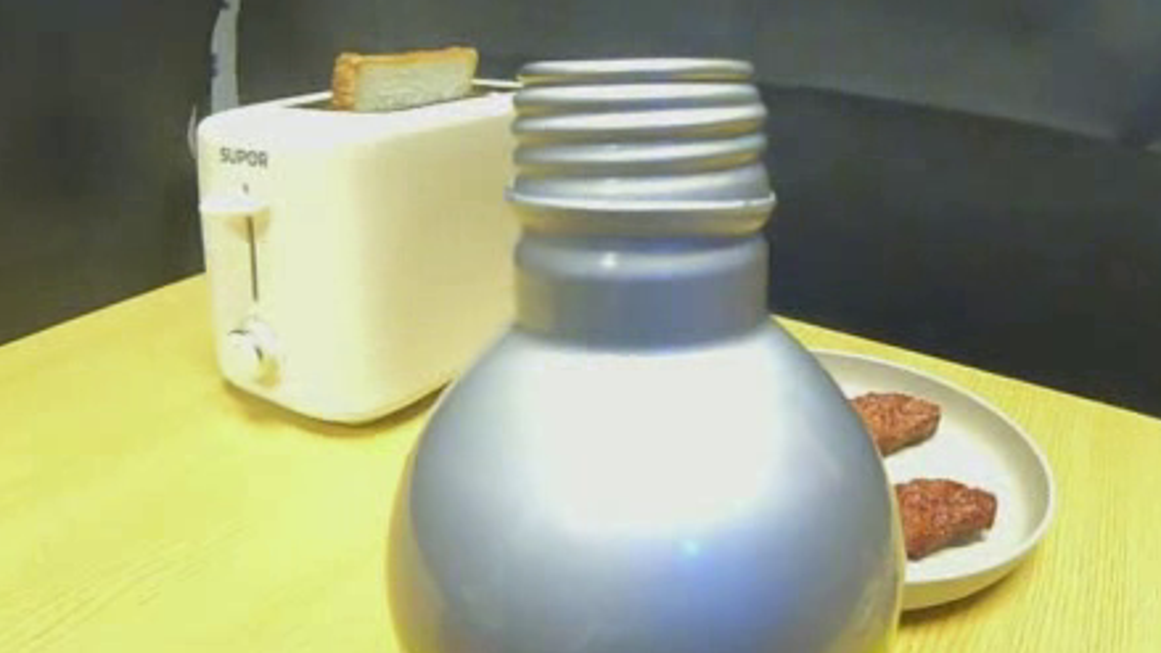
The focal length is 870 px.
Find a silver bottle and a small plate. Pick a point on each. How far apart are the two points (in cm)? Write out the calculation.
Silver bottle: at (646, 516), depth ≈ 8.1 cm
Small plate: at (977, 450), depth ≈ 38.7 cm
Offset in the image plane ≈ 15.6 cm
Depth offset = 38.7 - 8.1 = 30.6 cm
Distance = √(offset in the image plane² + depth offset²) = √(15.6² + 30.6²) = 34.3 cm
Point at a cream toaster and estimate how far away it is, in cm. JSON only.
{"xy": [353, 199], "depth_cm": 38.8}
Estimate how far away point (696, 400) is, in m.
0.086
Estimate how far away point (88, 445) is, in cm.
38.8
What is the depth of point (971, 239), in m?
0.605
